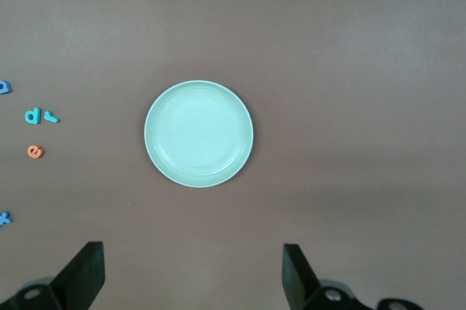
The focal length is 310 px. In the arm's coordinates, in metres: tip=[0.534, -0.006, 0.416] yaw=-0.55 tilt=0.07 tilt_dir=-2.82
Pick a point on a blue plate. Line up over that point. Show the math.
Blue plate: at (197, 125)
Spot straight below the gripper: (218, 135)
Error right in the image ≈ -0.038 m
Error up in the image ≈ 0.019 m
Image right, in the arm's axes = (cos(yaw), sin(yaw)) = (cos(-0.55), sin(-0.55)) = (0.853, -0.523)
Image up, in the arm's axes = (-sin(yaw), cos(yaw)) = (0.523, 0.853)
Move = error right × image right + error up × image up = -0.038 × (0.853, -0.523) + 0.019 × (0.523, 0.853) = (-0.022, 0.036) m
New position = tip + move = (0.534, -0.006) + (-0.022, 0.036) = (0.512, 0.030) m
Distance to move = √((-0.022)² + 0.036²) = 0.042 m
Already lined up (within 0.02 m)? 0.042 ≥ 0.02, so no
